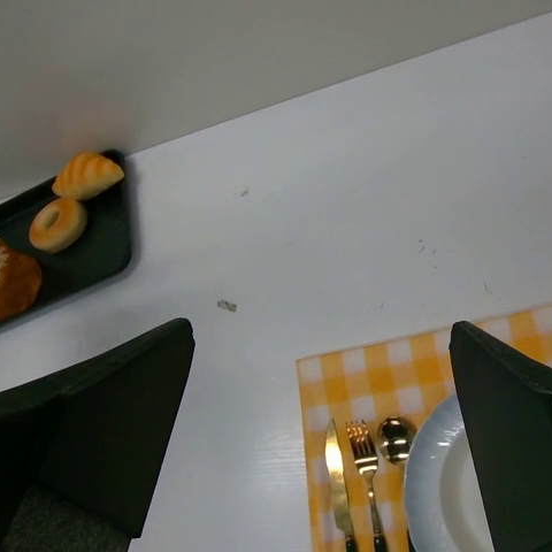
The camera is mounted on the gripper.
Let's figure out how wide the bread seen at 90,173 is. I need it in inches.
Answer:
Roughly 2.8 inches.
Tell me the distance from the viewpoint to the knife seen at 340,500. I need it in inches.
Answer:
Roughly 17.8 inches.
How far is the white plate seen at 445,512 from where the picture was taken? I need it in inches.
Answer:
Roughly 15.7 inches.
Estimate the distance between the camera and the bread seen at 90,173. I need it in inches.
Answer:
Roughly 27.0 inches.
